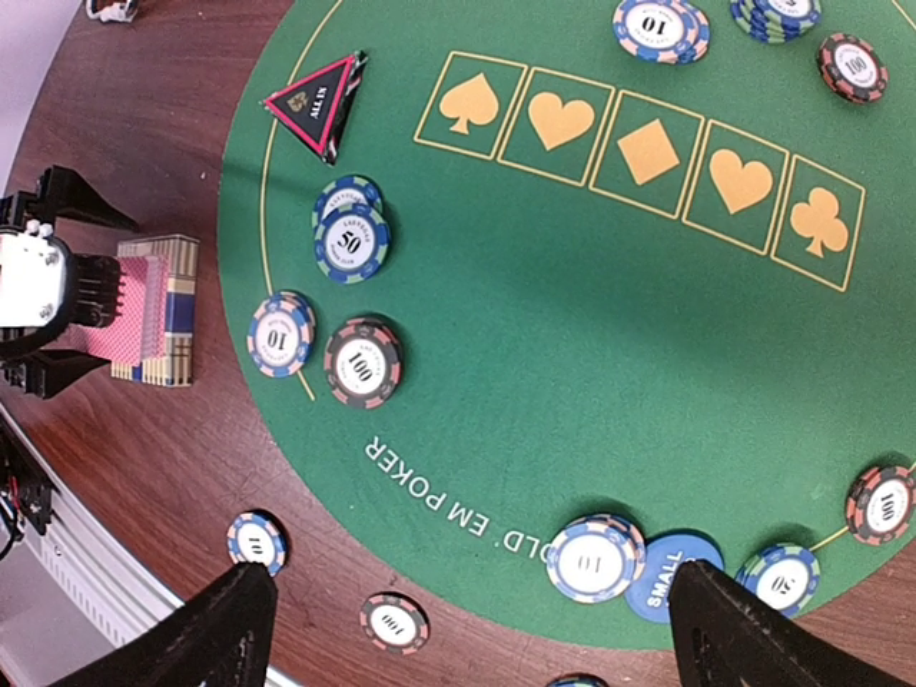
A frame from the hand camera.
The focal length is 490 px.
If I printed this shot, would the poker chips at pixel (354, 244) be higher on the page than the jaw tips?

yes

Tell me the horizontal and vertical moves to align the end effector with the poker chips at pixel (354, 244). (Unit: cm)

5.6 cm left; 3.8 cm up

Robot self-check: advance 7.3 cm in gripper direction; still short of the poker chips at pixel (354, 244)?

yes

